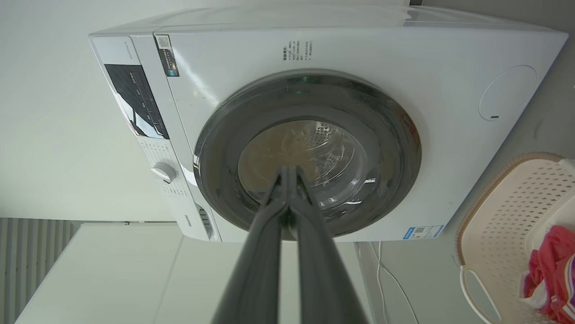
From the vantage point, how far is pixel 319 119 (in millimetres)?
426

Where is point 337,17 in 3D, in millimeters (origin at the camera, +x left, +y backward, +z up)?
(-101, -424, 277)

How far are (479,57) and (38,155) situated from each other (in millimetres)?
1820

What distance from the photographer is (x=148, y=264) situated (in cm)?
125.1

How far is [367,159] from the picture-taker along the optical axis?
508 mm

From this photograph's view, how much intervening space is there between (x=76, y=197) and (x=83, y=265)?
15.81 inches

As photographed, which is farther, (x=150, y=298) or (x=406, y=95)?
(x=150, y=298)

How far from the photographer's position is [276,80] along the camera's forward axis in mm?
352

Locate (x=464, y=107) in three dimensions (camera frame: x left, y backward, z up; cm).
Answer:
(-35.6, -43.0, 10.6)

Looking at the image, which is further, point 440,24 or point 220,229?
point 220,229

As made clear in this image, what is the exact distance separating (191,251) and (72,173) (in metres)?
0.789

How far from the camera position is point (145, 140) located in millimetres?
492

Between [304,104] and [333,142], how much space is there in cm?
18.1

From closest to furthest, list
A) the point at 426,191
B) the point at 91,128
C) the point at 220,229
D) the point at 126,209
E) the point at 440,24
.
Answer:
1. the point at 440,24
2. the point at 426,191
3. the point at 220,229
4. the point at 91,128
5. the point at 126,209

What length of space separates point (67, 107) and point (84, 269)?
91.7 centimetres

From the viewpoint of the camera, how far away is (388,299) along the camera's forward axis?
1177 millimetres

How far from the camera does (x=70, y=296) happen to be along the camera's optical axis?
1112 millimetres

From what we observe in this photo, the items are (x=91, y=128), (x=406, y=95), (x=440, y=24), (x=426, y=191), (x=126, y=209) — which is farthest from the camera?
(x=126, y=209)

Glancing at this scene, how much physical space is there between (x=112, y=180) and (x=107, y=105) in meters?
0.482

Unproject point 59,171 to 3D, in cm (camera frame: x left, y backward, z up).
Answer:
(125.1, -118.8, -5.7)

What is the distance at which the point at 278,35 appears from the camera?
34.9 centimetres

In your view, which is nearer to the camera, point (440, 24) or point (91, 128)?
point (440, 24)

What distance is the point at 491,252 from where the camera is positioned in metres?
0.459
